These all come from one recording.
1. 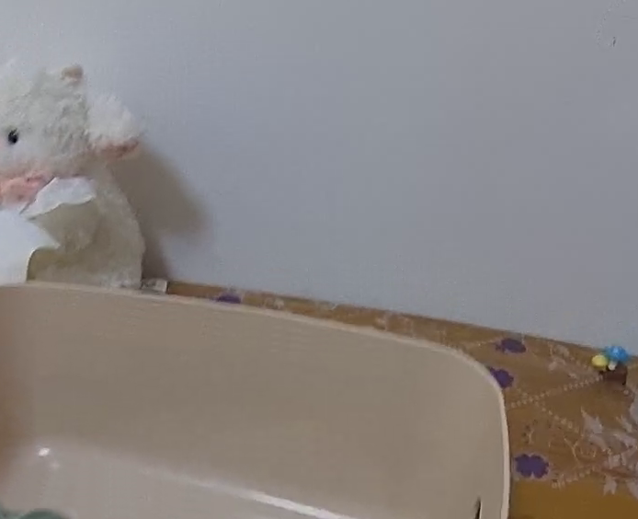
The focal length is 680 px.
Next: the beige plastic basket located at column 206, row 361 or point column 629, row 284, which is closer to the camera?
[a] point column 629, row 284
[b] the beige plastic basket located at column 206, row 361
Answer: [b] the beige plastic basket located at column 206, row 361
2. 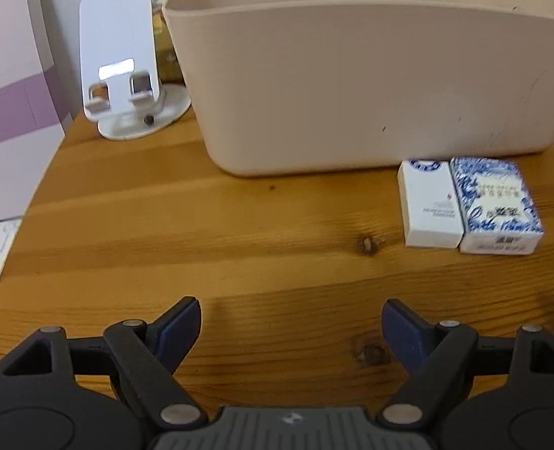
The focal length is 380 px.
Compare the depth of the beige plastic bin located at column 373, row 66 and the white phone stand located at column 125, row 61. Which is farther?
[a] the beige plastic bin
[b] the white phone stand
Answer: [b] the white phone stand
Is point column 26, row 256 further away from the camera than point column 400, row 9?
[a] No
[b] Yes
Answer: [b] Yes
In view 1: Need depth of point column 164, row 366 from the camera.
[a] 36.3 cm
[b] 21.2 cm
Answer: [a] 36.3 cm
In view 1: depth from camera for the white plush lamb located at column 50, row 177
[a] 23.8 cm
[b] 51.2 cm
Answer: [b] 51.2 cm
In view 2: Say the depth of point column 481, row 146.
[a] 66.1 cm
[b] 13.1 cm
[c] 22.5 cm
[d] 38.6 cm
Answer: [c] 22.5 cm
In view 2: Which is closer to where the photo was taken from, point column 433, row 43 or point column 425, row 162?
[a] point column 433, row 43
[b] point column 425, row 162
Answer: [a] point column 433, row 43
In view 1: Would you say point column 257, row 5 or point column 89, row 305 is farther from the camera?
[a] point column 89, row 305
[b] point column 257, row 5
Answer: [b] point column 257, row 5
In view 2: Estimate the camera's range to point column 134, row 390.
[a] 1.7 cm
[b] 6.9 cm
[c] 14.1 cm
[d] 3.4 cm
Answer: [b] 6.9 cm
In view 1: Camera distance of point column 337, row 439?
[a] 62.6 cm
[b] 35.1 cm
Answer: [b] 35.1 cm
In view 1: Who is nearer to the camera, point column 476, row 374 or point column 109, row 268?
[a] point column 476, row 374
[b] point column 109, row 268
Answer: [a] point column 476, row 374
